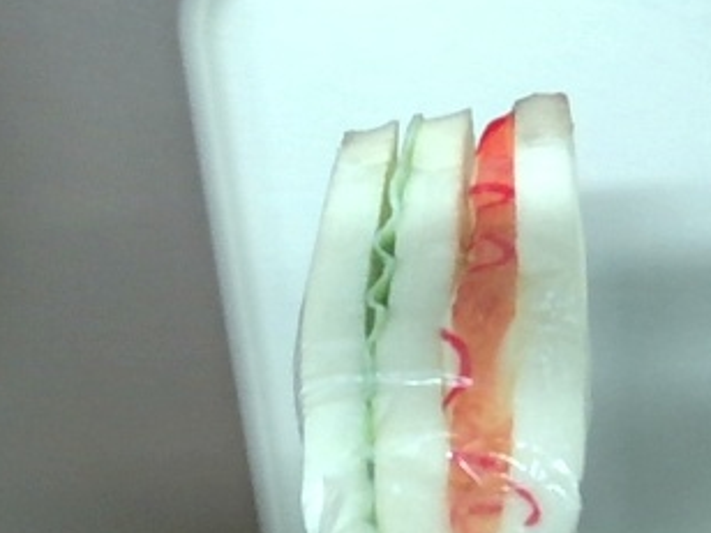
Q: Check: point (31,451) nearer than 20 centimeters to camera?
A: no
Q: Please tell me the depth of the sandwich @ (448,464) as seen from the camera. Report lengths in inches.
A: 5.2
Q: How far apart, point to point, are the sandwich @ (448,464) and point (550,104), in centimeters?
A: 7.9
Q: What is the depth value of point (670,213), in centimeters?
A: 32.6
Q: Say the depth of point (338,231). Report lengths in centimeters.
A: 16.7
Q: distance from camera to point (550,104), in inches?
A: 6.9
